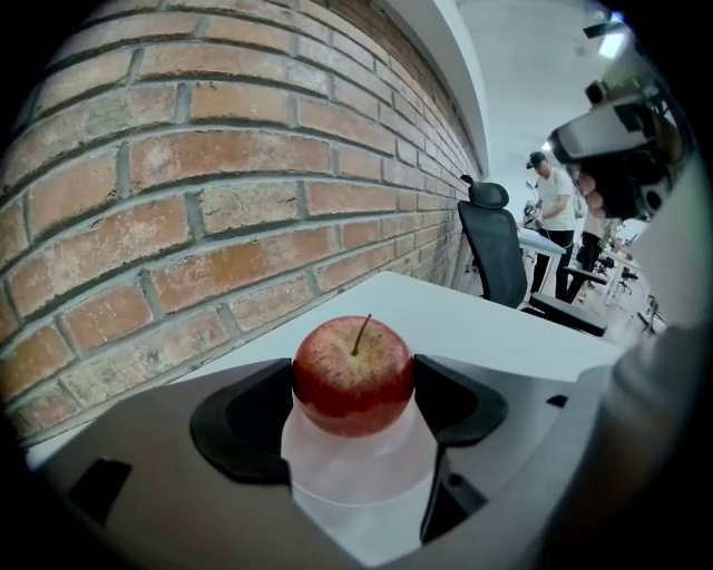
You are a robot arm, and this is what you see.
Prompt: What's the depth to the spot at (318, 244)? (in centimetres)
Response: Roughly 22.9 centimetres.

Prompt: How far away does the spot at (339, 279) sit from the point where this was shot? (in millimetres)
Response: About 280 millimetres.

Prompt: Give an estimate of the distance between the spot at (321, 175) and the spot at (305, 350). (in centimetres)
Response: About 21.5 centimetres.

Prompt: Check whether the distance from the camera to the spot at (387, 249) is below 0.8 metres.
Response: yes

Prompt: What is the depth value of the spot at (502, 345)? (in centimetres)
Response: Around 16.2 centimetres.

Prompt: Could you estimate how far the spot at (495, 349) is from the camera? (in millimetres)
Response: The depth is 160 millimetres.

